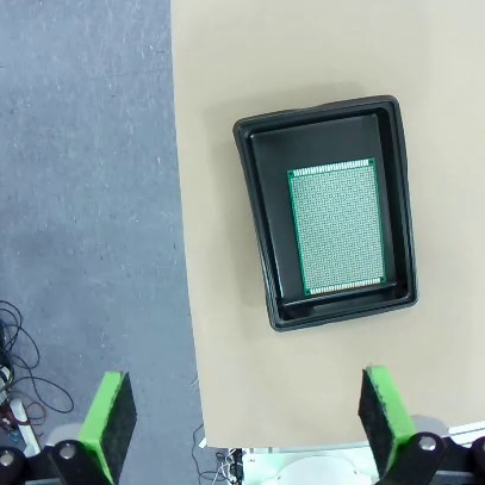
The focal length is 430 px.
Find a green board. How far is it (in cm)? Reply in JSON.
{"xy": [335, 196], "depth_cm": 37.8}
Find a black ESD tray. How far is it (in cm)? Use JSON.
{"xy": [279, 142], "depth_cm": 36.4}
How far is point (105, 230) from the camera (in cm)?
132.0
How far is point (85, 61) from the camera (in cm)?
116.9
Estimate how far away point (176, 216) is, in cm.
130.1
